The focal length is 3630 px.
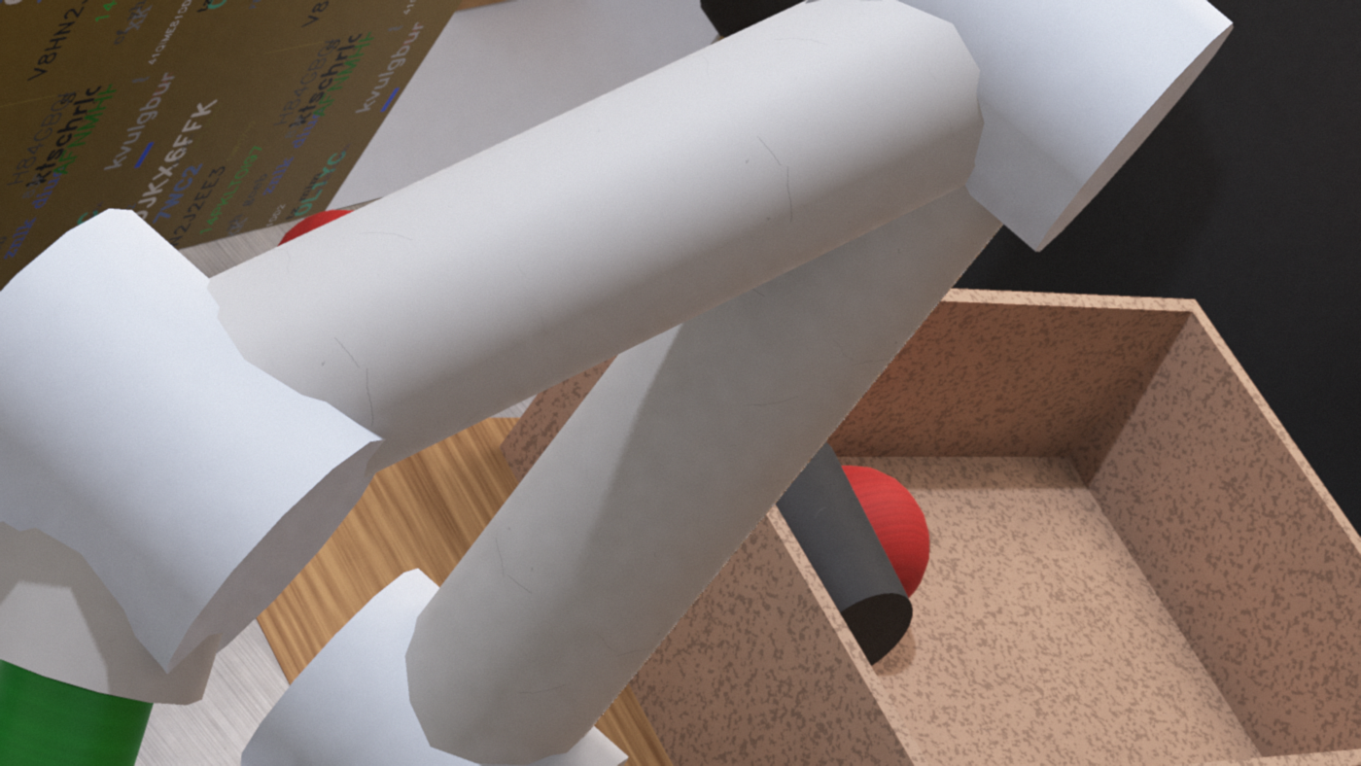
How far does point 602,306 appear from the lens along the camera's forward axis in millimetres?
1104

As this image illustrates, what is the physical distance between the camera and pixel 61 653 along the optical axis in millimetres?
1062

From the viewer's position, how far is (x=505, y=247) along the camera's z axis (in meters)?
1.091

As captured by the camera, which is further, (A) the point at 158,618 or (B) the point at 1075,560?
(B) the point at 1075,560

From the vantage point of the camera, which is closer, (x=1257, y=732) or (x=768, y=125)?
(x=768, y=125)

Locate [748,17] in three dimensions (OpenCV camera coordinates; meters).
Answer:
(0.034, -0.186, 1.840)

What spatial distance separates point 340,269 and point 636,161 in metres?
0.097

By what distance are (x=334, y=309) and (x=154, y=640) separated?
0.364 ft

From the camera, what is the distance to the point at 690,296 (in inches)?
44.17

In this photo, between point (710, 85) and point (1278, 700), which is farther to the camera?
point (1278, 700)

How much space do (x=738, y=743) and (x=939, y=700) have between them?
0.636 ft

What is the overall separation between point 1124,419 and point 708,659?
0.418m

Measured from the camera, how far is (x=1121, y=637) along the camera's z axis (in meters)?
1.879

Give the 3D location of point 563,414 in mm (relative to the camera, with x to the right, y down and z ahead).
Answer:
(-54, 15, 1683)

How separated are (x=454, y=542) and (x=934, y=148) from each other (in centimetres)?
56.5

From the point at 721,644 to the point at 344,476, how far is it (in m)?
0.540

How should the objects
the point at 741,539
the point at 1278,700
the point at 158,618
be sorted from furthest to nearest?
1. the point at 1278,700
2. the point at 741,539
3. the point at 158,618

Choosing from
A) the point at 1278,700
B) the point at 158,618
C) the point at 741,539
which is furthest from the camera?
the point at 1278,700

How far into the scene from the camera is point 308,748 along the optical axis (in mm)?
1307

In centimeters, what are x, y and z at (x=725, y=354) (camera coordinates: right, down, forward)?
(1.5, -1.0, 121.0)

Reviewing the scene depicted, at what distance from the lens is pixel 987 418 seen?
1897mm

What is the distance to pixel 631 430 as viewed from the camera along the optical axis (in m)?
1.235

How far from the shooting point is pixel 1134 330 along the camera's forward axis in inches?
74.67
